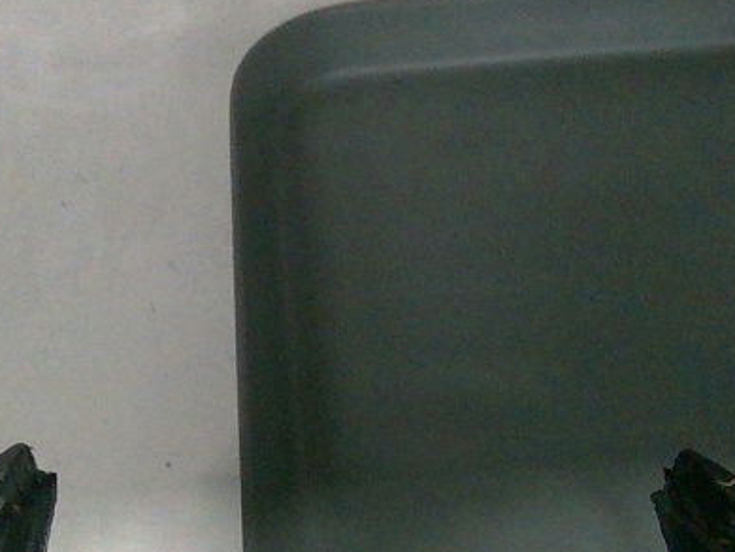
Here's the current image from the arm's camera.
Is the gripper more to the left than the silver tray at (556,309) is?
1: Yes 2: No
1
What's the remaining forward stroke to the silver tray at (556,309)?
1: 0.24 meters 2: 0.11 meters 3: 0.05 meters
3
